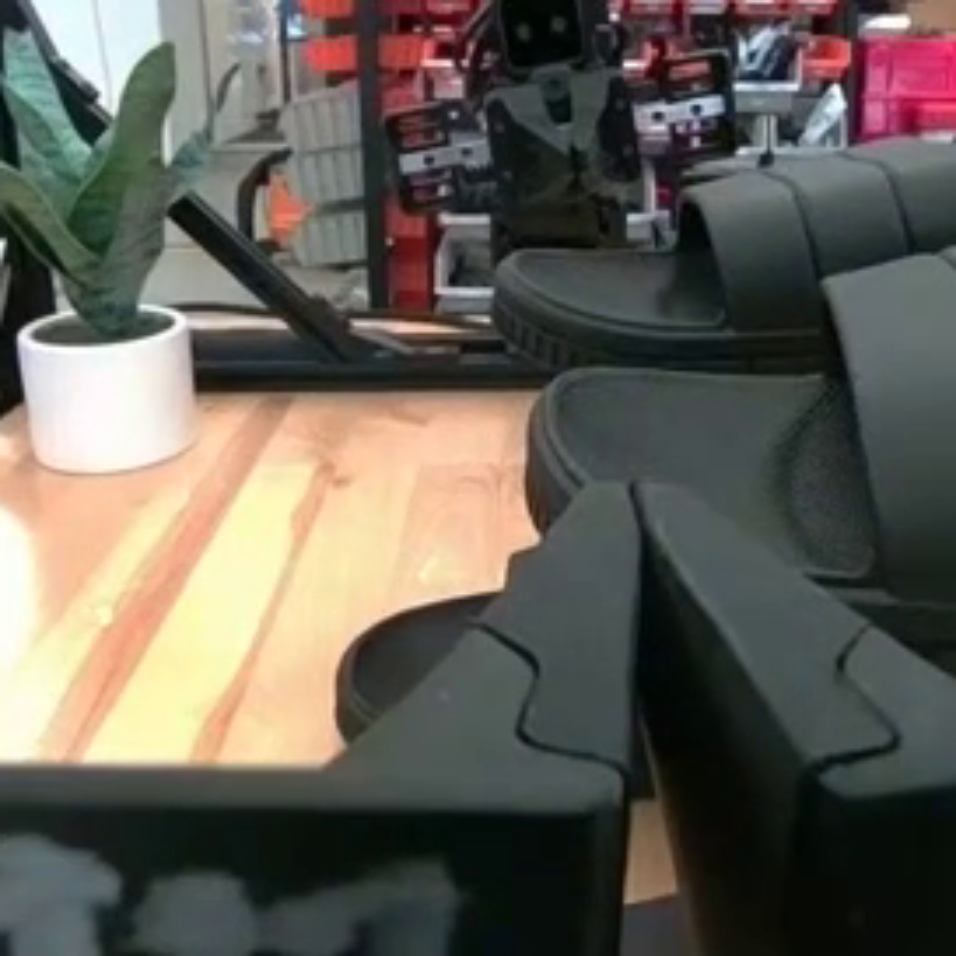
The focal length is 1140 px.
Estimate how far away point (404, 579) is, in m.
0.512
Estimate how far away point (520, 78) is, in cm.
57.0
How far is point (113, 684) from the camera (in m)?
0.437
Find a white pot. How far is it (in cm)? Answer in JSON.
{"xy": [110, 386], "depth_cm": 62.1}
